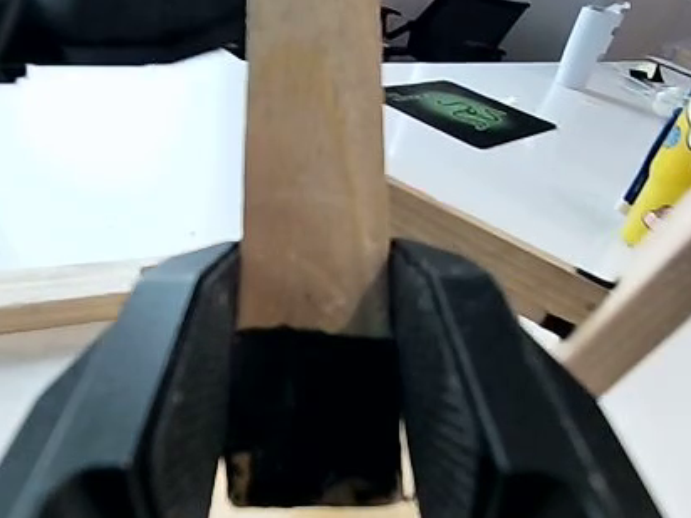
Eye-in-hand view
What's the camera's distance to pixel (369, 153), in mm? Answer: 102 mm.
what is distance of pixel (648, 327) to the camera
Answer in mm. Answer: 169 mm.
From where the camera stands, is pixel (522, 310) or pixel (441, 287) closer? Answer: Pixel (441, 287).
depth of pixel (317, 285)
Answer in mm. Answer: 96 mm.
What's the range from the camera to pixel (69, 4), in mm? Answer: 111 mm.
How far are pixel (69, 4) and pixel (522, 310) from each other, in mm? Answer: 175 mm.
